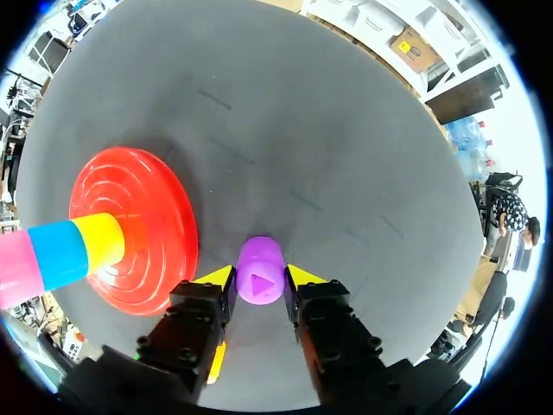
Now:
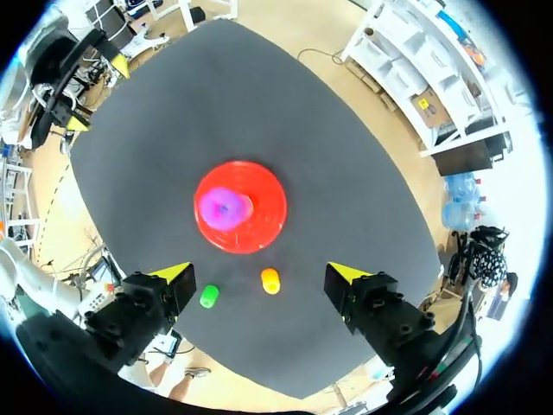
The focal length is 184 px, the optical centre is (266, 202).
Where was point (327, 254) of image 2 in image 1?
hidden
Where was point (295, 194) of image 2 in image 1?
[203, 184]
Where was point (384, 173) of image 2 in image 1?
[394, 104]
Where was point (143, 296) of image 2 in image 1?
on the gripper
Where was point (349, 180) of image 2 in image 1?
[327, 124]
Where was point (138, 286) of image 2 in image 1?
on the gripper
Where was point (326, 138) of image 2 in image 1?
[255, 59]
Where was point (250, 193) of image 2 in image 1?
[113, 208]
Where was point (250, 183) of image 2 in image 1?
[110, 190]
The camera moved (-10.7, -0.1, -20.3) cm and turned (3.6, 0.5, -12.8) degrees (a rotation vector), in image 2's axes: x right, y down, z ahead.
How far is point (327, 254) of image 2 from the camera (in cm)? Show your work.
Match in image 1: hidden, so can't triangulate
Estimated depth ≈ 35.1 cm
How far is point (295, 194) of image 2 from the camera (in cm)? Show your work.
Match in image 1: (203, 184)
Lens distortion: small
With the camera's turn undone = (203, 184) rotated by (-3.6, -0.5, 12.8) degrees = (206, 182)
Shift in x = 206 − 295 = -89 px
Pixels from centre = 206 − 266 = -60 px
Depth = (focal length × move right − pixels from centre × move ahead) ÷ shift = (184 × (-10.7) − (-60) × (-20.3)) ÷ (-89) = (-1968.8 − 1218) ÷ (-89) = -3186.8 ÷ (-89) = 35.8 cm
